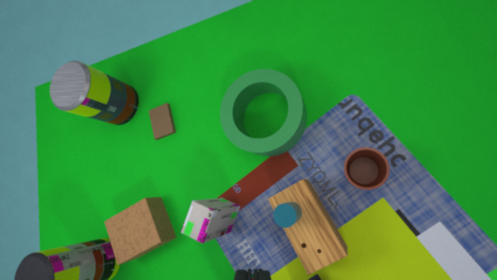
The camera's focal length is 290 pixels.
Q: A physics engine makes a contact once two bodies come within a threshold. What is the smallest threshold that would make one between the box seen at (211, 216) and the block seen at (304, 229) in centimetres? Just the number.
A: 6
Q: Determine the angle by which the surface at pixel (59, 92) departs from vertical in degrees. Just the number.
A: 90
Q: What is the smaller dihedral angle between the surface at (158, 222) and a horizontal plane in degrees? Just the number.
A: 89
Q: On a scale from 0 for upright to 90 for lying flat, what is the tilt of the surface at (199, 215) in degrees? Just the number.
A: 90
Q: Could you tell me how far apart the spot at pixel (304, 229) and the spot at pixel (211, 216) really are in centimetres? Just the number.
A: 11
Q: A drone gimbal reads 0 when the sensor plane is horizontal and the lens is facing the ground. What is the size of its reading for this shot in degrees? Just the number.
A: 20
